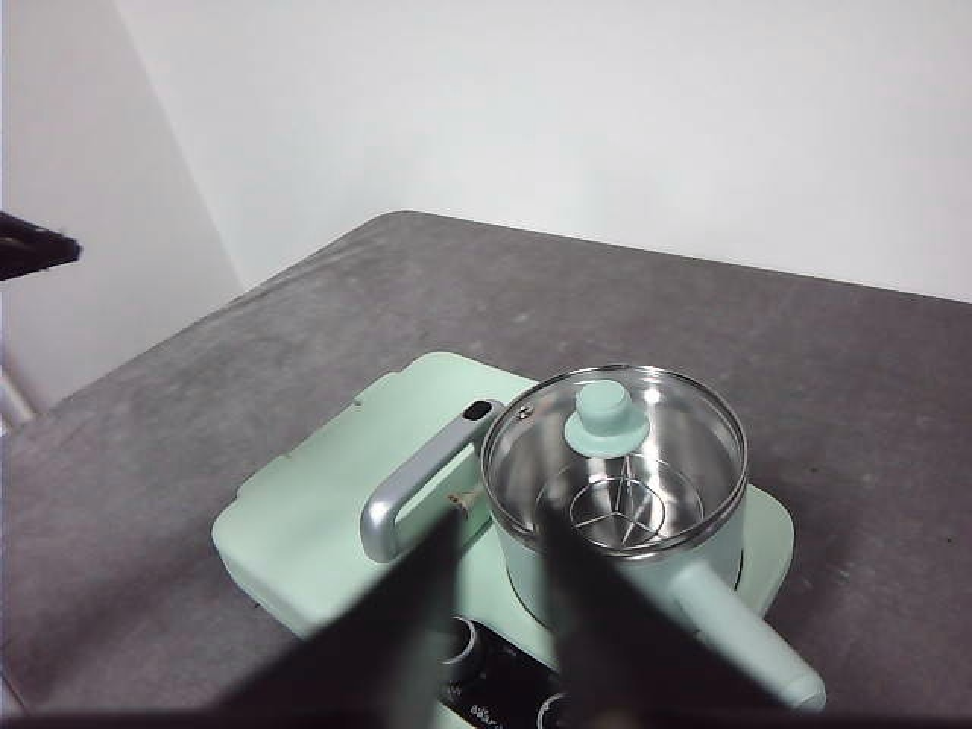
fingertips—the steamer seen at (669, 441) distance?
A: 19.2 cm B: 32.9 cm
B: 32.9 cm
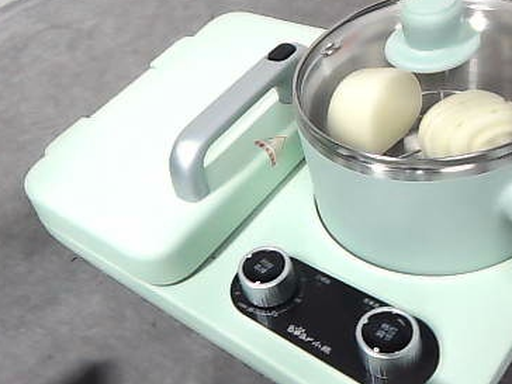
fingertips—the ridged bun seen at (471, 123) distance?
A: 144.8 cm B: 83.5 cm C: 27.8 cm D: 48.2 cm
C: 27.8 cm
